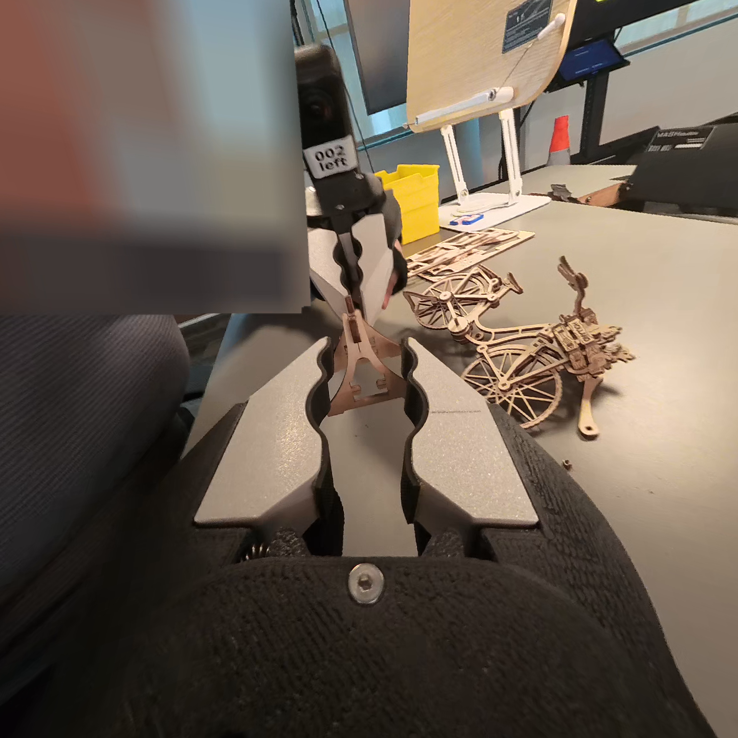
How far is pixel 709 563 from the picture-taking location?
0.406 ft

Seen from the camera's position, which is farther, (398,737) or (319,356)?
(319,356)

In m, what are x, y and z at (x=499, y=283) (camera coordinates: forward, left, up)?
(0.272, -0.115, 0.075)

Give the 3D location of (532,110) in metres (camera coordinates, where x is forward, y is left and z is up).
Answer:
(2.245, -1.186, 1.877)

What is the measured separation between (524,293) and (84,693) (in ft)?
1.183

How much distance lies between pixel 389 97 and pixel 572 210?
116.4 cm

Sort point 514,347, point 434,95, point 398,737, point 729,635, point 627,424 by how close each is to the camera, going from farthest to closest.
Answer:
point 434,95 → point 514,347 → point 627,424 → point 729,635 → point 398,737

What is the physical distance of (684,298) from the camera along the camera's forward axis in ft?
0.809

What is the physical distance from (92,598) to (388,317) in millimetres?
348

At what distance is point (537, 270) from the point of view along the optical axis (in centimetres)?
34.7

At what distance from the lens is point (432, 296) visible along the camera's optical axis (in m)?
0.290

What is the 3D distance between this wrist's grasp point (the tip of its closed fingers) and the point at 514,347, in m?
0.129

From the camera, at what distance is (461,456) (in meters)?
0.077

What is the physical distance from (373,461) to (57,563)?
22.6cm

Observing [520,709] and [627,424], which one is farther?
[627,424]

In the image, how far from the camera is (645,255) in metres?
0.312

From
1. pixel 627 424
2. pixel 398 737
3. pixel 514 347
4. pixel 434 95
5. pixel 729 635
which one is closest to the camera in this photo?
pixel 398 737

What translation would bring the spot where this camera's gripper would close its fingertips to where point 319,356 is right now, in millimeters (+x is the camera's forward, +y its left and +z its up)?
(-35, 18, -9)

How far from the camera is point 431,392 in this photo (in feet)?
0.326

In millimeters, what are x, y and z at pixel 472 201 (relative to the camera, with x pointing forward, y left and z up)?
(620, -207, 334)

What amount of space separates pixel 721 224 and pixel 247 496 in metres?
0.491

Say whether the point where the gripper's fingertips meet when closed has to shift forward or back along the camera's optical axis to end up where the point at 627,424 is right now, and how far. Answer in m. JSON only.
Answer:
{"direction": "forward", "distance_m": 0.025}

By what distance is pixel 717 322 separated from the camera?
0.219 meters

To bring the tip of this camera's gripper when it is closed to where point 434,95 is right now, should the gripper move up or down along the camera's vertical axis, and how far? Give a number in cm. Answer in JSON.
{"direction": "up", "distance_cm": 45.7}

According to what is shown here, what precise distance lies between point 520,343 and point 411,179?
357 mm

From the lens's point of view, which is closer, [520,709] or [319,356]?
[520,709]

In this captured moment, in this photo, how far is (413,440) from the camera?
8.2 centimetres
